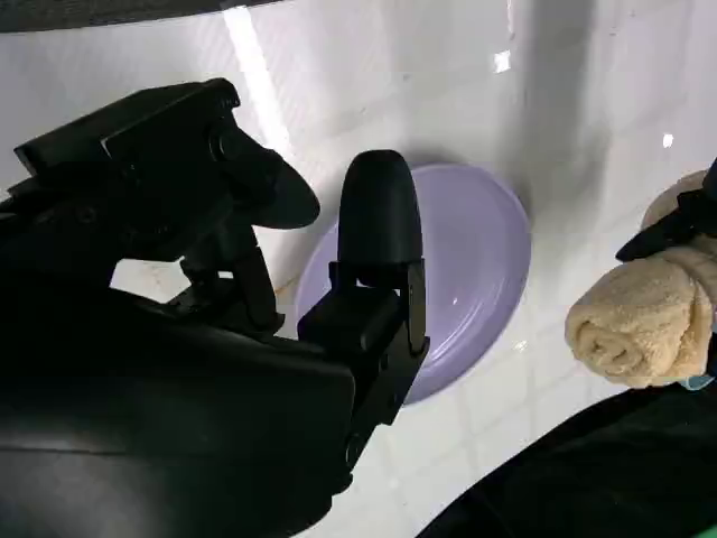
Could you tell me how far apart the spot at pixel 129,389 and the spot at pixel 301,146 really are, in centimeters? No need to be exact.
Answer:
Approx. 22cm
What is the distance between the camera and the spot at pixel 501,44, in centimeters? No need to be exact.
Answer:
Approx. 29cm
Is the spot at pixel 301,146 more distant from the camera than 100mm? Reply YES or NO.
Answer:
YES
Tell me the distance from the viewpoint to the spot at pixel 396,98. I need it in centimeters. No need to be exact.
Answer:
Approx. 27cm
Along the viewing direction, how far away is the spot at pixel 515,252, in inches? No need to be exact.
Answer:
Approx. 14in
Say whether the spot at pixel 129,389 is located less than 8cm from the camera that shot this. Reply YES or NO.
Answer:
YES
